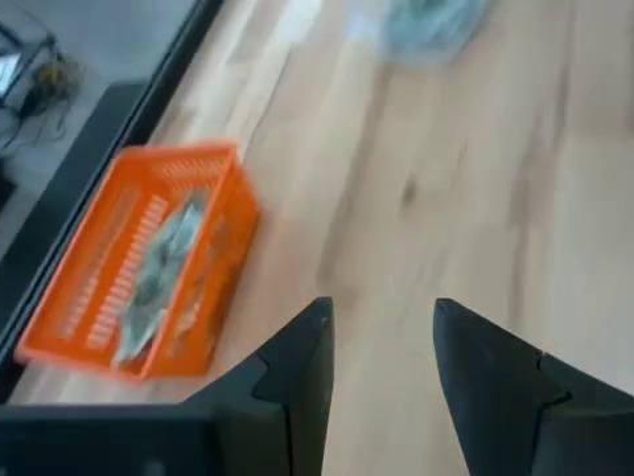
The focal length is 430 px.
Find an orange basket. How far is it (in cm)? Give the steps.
Location: (70, 337)
Opposite edges: (76, 233), (233, 287)
Size in pixels = √((233 - 76)² + (287 - 233)²) = 166 px
Actual size ≈ 11.6 cm
Distance = focal length × actual size / size in pixels = 430 × 11.6 / 166 = 30.0 cm
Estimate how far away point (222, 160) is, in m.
0.28
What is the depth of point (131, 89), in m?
2.17
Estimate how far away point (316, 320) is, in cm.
9.0
